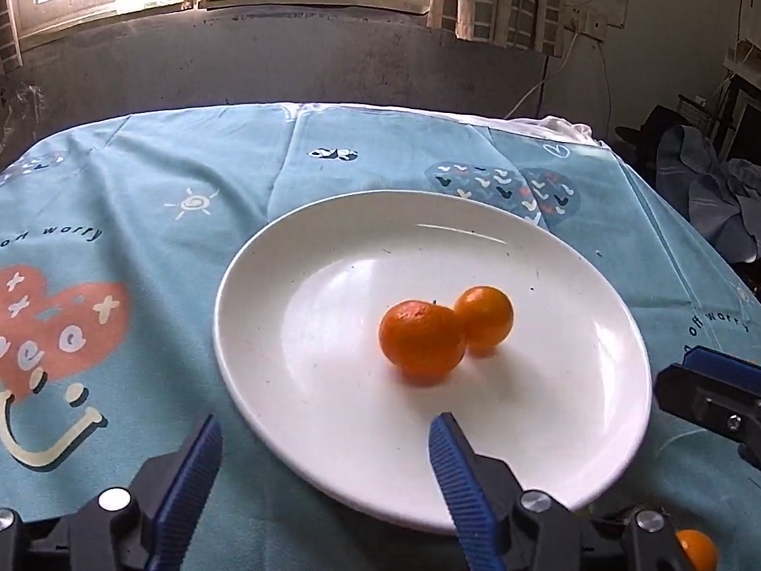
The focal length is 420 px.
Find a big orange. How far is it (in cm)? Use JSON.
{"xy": [423, 336], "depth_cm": 19.8}
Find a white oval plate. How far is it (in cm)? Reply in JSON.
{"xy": [561, 397], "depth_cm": 20.8}
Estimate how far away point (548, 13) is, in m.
0.658
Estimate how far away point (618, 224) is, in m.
0.336
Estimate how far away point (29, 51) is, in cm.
69.8
